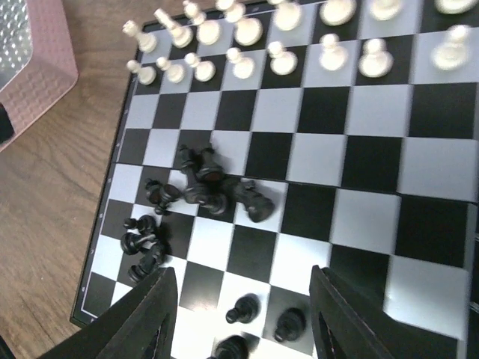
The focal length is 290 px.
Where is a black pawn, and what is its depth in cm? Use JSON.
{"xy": [292, 321], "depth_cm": 15.9}
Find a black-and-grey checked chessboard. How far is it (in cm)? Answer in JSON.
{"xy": [364, 162], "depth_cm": 16.6}
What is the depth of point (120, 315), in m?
0.06
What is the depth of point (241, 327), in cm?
17.9
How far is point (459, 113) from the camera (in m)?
0.15
